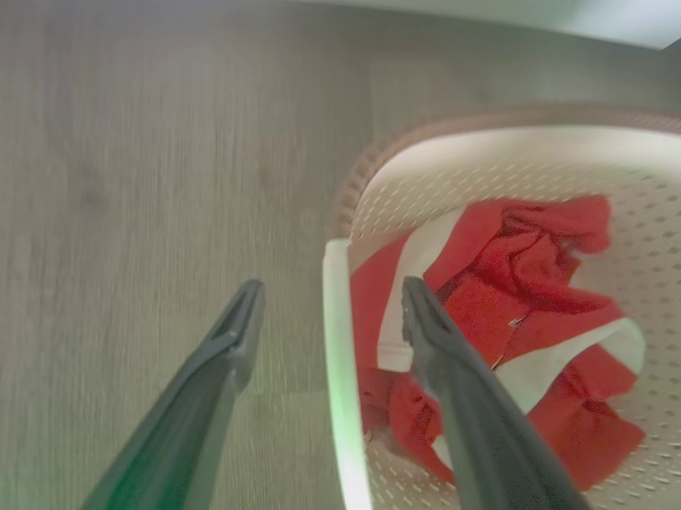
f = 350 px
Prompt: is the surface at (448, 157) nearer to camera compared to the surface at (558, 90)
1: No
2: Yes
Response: 2

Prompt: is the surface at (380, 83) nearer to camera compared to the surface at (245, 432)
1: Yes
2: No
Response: 2

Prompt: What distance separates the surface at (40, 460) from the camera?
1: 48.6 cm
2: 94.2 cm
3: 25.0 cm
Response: 3

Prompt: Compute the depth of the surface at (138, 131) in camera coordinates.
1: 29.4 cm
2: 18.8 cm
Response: 1

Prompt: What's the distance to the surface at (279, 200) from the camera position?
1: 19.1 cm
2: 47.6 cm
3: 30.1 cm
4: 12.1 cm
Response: 3

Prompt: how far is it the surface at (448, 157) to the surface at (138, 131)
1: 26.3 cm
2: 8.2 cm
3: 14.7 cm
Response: 1

